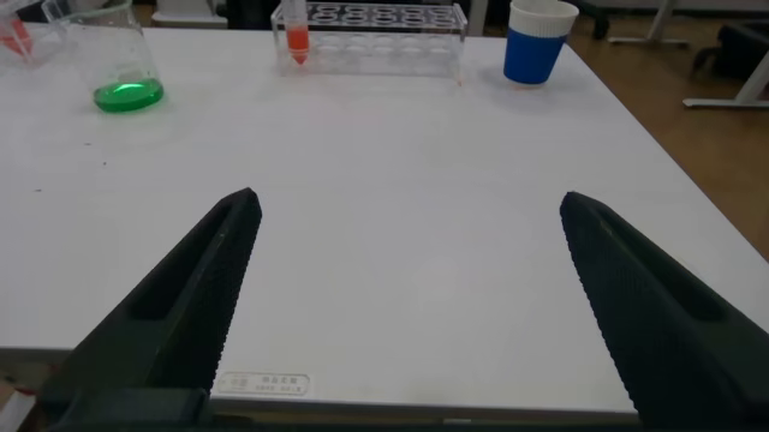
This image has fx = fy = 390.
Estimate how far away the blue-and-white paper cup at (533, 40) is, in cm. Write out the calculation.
Actual span ≈ 6.4 cm
Edges: (507, 38), (562, 44)
Apparent span = √((562 − 507)² + (44 − 38)²) = 55 px
Depth = focal length × actual span / apparent span = 390 × 6.4 / 55 = 45.4 cm
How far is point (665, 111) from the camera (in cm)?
196.5
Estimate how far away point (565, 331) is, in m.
0.25
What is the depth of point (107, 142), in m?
0.40
